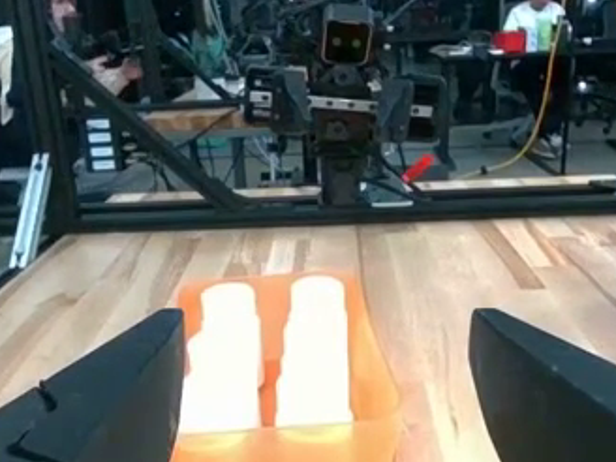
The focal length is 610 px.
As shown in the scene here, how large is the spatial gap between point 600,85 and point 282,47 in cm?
374.8

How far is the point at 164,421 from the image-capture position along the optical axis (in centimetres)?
8.9

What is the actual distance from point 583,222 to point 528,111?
3.17 m

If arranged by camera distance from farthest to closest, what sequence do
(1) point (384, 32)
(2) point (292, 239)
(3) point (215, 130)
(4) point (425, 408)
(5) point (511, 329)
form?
(3) point (215, 130) > (2) point (292, 239) > (1) point (384, 32) > (4) point (425, 408) > (5) point (511, 329)

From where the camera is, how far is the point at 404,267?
634 millimetres

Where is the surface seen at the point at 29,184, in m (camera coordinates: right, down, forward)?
(-0.347, -0.057, 0.744)

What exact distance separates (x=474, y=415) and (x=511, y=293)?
19.3 centimetres

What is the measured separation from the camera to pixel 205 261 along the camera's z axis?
2.203ft

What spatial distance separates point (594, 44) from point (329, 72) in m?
3.43

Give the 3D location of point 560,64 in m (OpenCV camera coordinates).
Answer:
(1.428, -0.940, 3.523)

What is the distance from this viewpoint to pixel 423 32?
12.316ft

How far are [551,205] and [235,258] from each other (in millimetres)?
396

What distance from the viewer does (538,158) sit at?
356.0 cm

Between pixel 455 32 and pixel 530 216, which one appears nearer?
pixel 530 216

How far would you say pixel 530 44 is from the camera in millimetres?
3523

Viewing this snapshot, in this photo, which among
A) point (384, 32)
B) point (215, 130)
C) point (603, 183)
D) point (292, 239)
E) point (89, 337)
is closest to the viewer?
point (89, 337)

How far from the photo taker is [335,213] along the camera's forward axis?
2.512ft

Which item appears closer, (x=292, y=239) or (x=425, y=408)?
(x=425, y=408)

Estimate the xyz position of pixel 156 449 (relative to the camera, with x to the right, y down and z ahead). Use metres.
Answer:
(-0.022, 0.031, 0.085)

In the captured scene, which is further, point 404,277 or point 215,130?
point 215,130

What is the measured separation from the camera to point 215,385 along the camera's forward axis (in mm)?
311

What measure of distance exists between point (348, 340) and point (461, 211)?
1.435ft

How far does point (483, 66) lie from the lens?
3606mm
